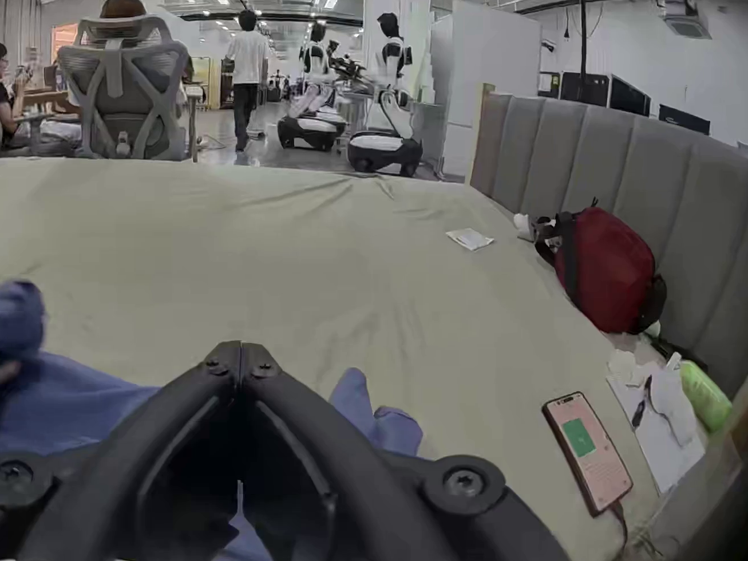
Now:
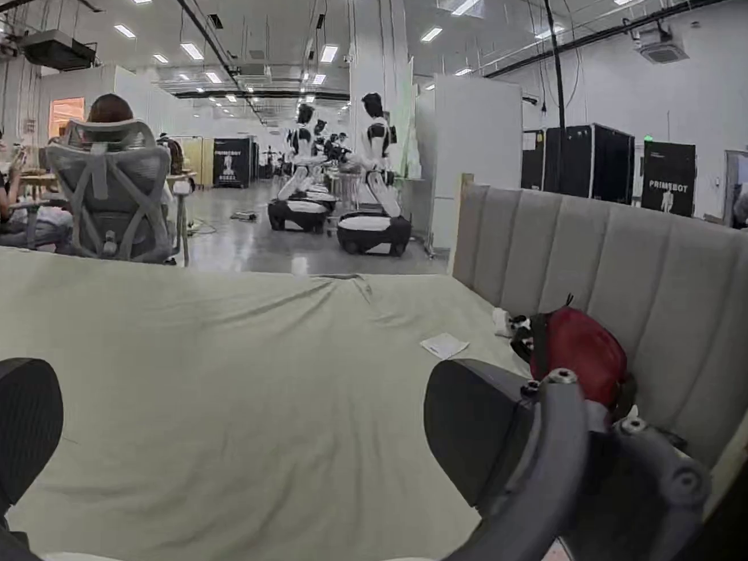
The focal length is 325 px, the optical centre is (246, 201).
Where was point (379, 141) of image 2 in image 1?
[394, 61]
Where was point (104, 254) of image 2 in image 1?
[117, 155]
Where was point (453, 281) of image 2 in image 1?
[471, 189]
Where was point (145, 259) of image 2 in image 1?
[159, 158]
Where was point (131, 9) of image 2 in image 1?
out of view
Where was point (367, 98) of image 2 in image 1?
[382, 18]
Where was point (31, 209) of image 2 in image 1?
[35, 123]
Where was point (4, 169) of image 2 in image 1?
[8, 85]
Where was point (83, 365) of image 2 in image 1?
[98, 246]
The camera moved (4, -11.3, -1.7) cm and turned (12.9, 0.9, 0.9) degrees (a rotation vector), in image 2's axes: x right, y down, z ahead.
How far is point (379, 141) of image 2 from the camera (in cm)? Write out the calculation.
Match in image 1: (394, 61)
Lens distortion: too large to triangulate
Depth by eye ≈ 277.8 cm
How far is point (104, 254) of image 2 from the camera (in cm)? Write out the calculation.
Match in image 1: (117, 155)
Lens distortion: too large to triangulate
Depth by eye ≈ 130.8 cm
